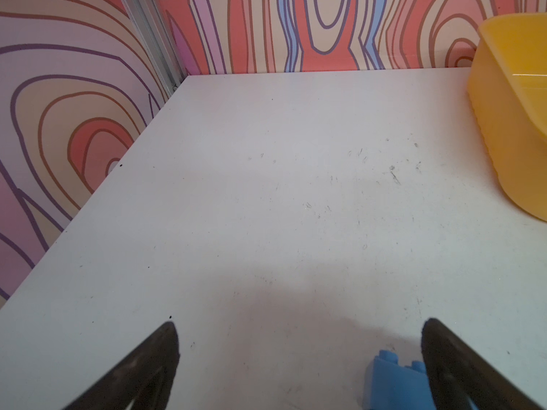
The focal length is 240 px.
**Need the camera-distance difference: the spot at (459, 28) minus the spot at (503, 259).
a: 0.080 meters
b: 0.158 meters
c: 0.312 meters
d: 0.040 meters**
b

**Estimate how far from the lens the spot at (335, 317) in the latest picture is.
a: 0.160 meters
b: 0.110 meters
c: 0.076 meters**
a

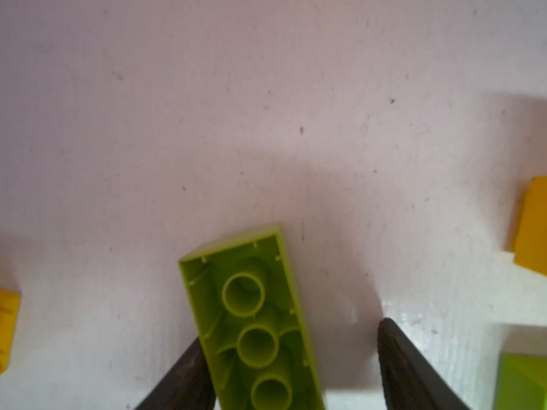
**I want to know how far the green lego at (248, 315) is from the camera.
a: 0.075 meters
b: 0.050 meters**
a

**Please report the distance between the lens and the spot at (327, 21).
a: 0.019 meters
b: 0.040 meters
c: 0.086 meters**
c

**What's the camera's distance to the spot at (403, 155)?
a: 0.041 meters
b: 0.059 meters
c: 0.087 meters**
c

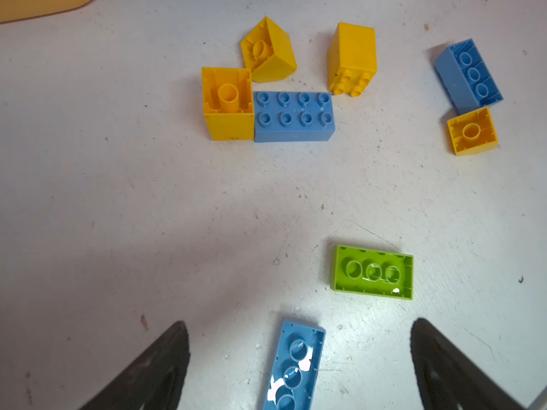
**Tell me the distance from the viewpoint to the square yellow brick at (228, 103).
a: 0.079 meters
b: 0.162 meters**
b

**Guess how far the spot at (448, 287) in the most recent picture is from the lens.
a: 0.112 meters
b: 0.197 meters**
b

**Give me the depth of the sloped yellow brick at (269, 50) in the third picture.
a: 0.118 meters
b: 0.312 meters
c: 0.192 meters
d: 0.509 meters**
c

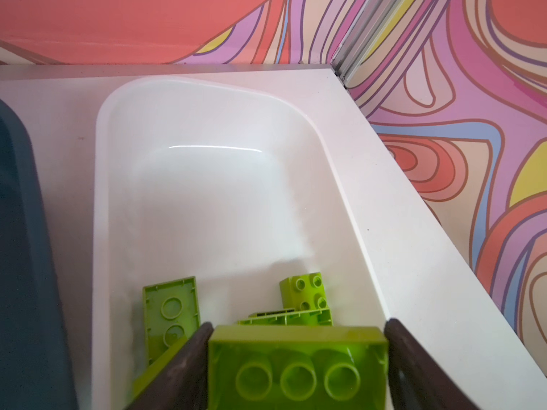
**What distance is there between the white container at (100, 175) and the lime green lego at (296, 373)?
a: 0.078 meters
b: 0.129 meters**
b

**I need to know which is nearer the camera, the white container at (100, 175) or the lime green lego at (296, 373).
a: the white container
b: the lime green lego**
b

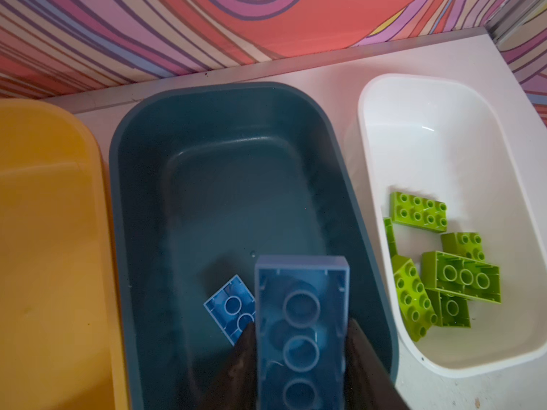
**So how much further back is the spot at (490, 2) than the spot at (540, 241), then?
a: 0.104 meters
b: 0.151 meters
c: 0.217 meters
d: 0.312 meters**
b

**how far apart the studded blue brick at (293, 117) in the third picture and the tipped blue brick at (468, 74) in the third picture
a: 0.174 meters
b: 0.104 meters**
a

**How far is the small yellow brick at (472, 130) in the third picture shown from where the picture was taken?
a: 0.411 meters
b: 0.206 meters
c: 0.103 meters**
b

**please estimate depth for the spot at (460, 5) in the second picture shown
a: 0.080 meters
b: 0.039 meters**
a

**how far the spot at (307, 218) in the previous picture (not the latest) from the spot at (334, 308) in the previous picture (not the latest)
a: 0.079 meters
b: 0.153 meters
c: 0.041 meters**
a

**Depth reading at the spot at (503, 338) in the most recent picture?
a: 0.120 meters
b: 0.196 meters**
b

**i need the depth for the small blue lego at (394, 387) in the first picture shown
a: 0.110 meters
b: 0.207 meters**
a

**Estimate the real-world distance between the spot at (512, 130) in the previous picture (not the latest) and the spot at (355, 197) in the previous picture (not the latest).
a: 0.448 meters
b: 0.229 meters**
b

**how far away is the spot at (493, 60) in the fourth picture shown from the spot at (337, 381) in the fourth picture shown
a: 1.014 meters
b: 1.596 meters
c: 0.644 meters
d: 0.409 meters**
d

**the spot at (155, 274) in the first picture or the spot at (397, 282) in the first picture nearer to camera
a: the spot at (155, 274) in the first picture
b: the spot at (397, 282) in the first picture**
b

